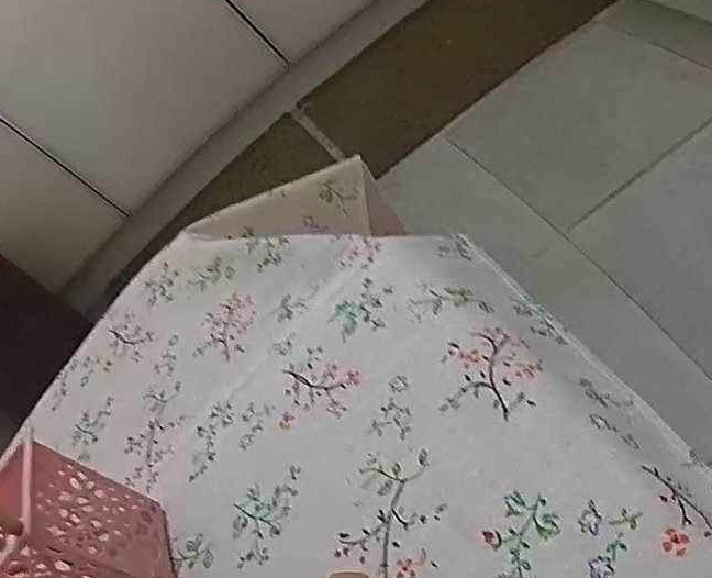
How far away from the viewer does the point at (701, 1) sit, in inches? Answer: 28.4 inches
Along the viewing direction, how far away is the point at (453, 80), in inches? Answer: 39.2 inches
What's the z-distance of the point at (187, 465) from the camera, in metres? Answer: 0.395 metres
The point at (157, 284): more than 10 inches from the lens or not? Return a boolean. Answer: True
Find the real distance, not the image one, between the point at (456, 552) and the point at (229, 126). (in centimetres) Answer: 108.7 centimetres
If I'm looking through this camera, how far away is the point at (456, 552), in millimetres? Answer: 255 millimetres
